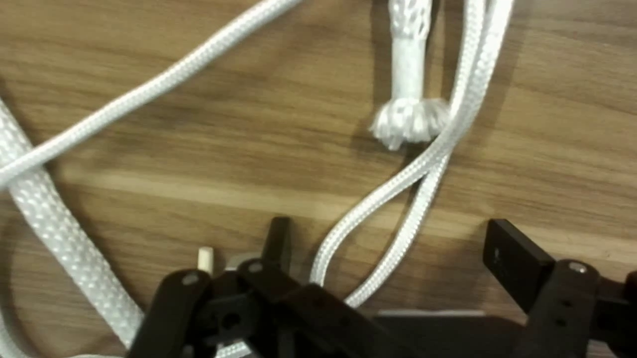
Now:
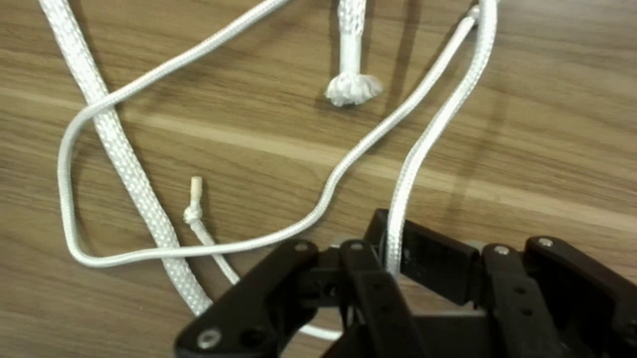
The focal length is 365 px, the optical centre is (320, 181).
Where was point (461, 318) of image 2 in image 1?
on the gripper
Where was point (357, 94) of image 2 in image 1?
[423, 129]
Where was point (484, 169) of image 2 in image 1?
[590, 218]
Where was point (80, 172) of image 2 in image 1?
[9, 260]
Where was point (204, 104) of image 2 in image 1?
[184, 153]
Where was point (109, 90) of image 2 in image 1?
[32, 142]
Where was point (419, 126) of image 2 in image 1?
[505, 166]
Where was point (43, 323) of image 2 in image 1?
out of view
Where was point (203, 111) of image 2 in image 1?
[183, 163]
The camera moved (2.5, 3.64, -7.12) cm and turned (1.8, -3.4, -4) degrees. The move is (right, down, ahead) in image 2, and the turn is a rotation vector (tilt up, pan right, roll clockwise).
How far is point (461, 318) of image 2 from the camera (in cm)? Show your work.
Same point in image 1: it moves with the camera, so can't triangulate
Estimated depth ≈ 9.4 cm
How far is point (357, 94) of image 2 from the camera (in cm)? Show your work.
Same point in image 1: (423, 129)
Lens distortion: small
With the camera's turn undone = (423, 129) rotated by (-1.8, 3.4, 4) degrees = (449, 148)
Parallax in x = 449 - 357 = 92 px
Pixels from centre = 449 - 320 = 129 px
Depth = (focal length × move right - pixels from centre × move ahead) / parallax = (365 × 2.5 - 129 × (-7.12)) / 92 = (912.5 - (-918.48)) / 92 = 1830.98 / 92 = 19.9 cm
